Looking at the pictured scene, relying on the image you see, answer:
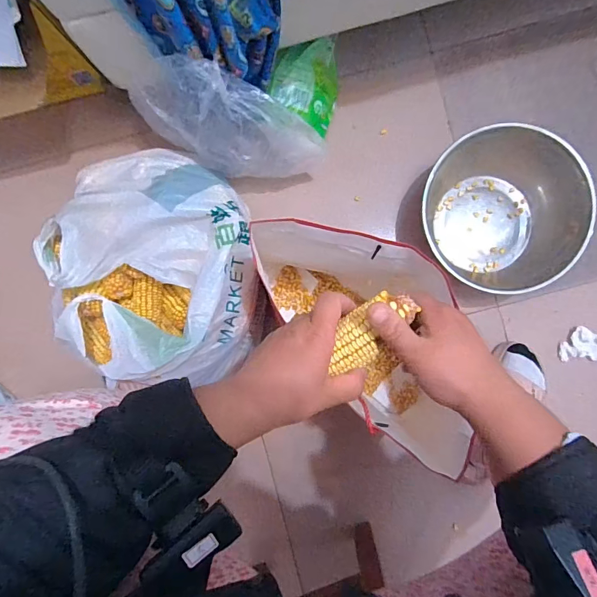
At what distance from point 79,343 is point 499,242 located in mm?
762

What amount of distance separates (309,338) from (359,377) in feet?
0.193

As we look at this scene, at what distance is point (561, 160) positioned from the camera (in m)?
0.678

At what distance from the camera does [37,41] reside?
58.8 centimetres

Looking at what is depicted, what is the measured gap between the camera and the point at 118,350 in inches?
24.72

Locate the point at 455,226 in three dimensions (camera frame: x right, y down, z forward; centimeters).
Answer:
(30.4, -13.6, 77.4)

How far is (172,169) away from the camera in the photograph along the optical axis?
0.648 meters

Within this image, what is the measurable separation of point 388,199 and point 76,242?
21.39 inches

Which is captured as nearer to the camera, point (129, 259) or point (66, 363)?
point (129, 259)

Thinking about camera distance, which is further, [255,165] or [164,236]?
[255,165]

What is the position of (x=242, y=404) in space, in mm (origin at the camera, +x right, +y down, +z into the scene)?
(-41, 80, 297)

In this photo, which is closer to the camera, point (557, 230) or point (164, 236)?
point (164, 236)

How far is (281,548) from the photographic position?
2.510ft

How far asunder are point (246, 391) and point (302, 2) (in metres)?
0.714

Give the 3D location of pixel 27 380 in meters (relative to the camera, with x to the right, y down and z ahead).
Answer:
(-0.559, 0.173, 0.841)

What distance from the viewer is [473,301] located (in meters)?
0.768

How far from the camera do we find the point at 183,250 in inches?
24.03

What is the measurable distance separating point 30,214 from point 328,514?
85.8cm

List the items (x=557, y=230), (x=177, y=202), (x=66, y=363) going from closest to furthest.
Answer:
1. (x=177, y=202)
2. (x=557, y=230)
3. (x=66, y=363)

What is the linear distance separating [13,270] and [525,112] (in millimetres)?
1047

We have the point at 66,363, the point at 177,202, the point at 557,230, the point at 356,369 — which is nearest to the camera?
the point at 356,369

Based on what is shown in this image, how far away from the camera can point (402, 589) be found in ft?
1.337

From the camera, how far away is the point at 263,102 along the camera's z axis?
602 millimetres
